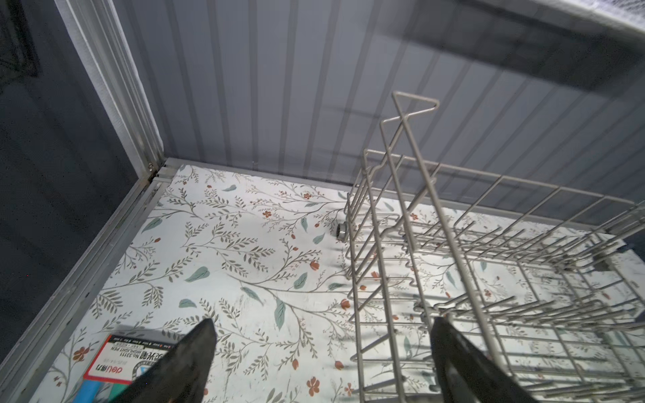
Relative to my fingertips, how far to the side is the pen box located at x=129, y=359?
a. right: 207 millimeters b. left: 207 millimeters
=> b. left: 207 millimeters
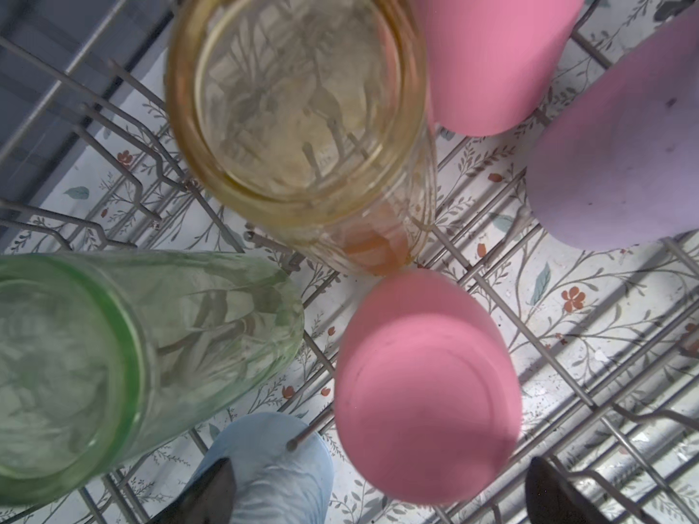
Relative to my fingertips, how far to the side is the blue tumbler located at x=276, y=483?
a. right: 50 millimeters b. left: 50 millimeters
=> b. left: 50 millimeters
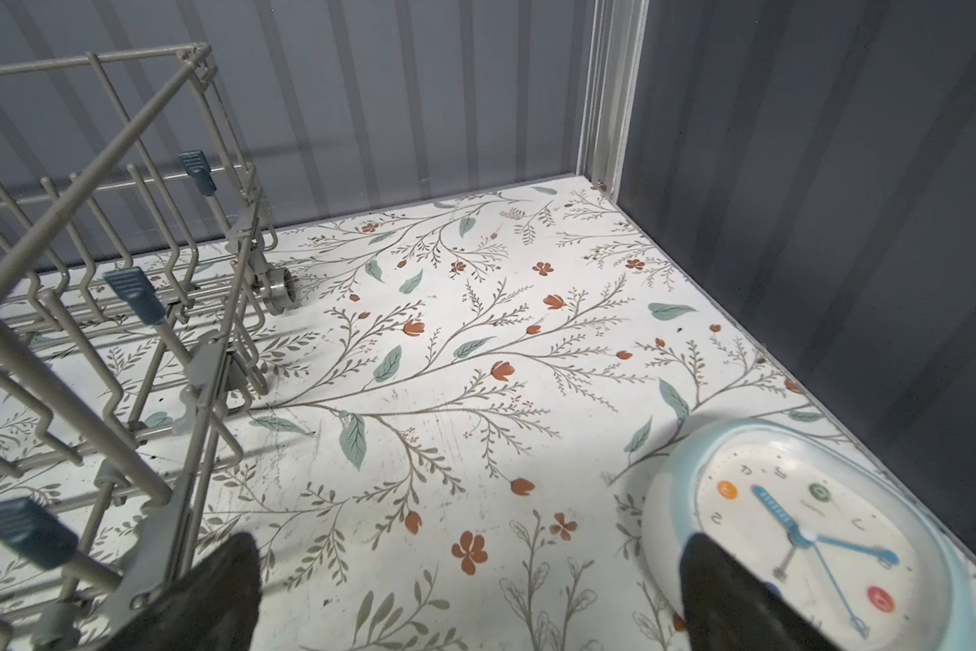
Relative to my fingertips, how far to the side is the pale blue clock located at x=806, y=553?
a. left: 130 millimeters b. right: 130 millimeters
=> b. right: 130 millimeters
